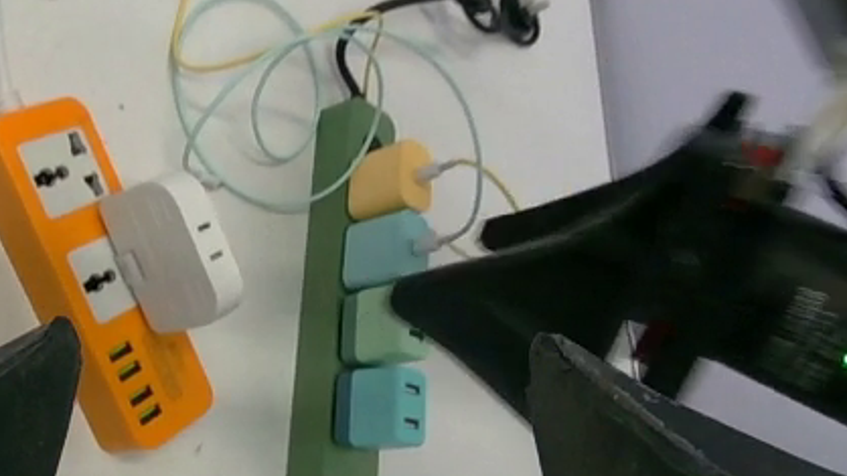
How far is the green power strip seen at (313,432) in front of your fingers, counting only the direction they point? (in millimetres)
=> 121 millimetres
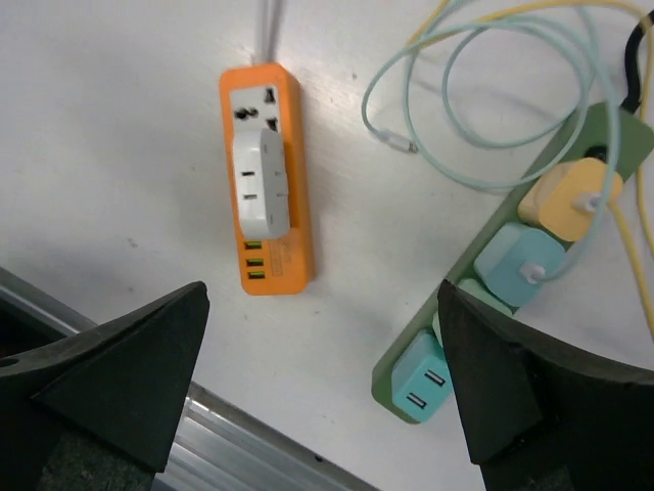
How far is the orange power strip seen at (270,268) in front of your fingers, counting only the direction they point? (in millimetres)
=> 88 millimetres
